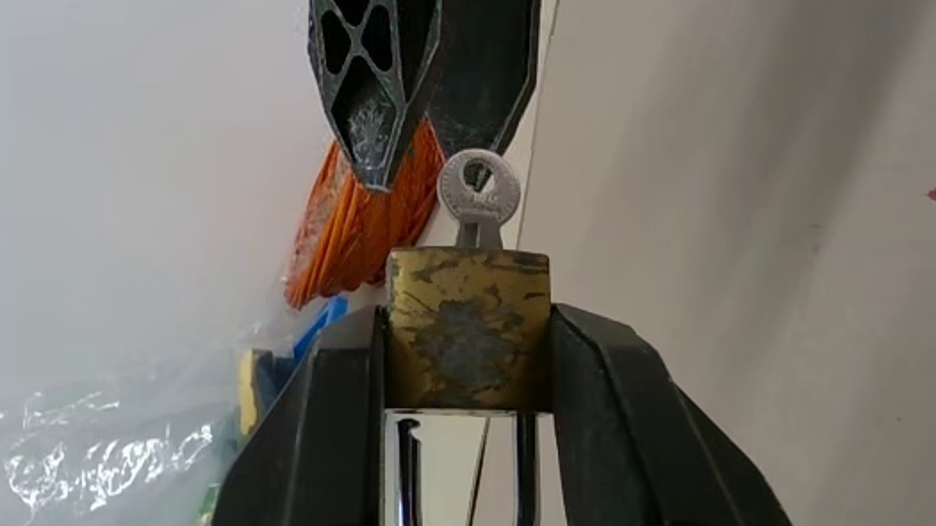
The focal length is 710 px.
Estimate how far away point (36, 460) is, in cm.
51.7
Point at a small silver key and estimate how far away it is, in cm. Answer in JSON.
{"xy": [480, 200], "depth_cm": 10.8}
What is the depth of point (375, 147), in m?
0.120
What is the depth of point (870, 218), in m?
0.163
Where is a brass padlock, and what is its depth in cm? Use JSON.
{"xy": [466, 332], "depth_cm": 9.5}
